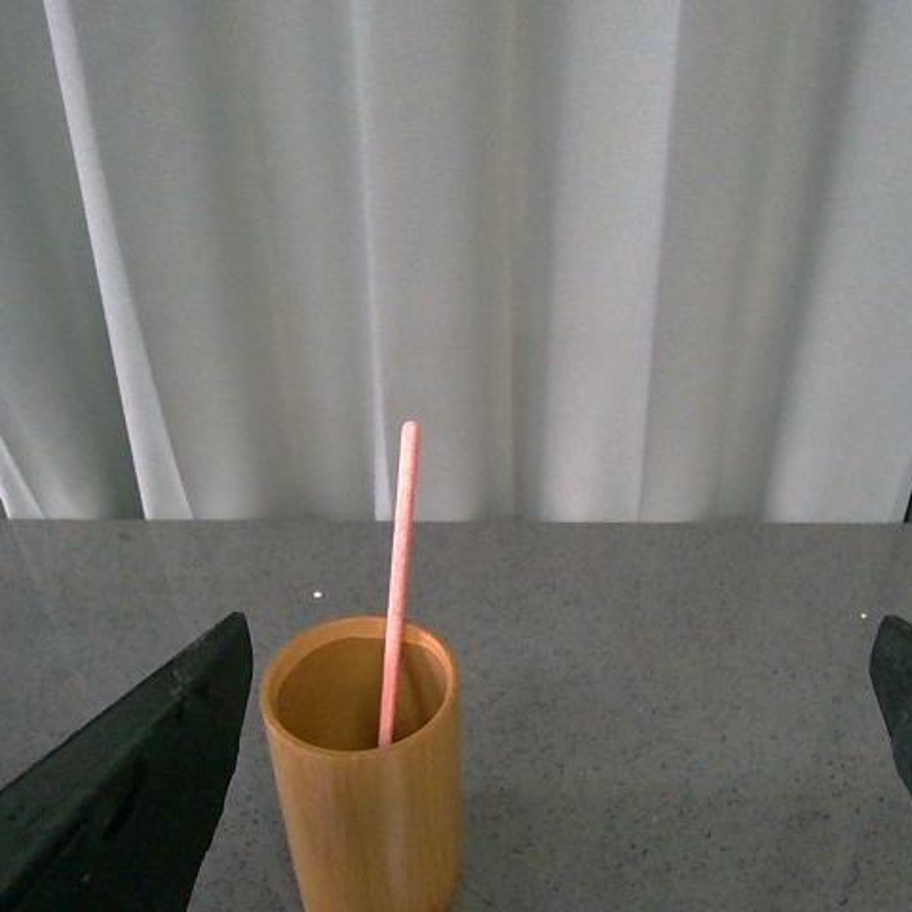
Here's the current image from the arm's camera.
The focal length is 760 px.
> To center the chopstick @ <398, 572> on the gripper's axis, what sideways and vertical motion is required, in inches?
You'd move 1.8 in to the left and 5.1 in down.
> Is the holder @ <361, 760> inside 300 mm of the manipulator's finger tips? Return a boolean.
true
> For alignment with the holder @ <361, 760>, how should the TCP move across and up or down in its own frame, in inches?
The alignment correction needed for the holder @ <361, 760> in the gripper's frame is 2.1 in to the left and 6.4 in down.
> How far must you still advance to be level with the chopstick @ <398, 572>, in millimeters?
Still 180 mm.
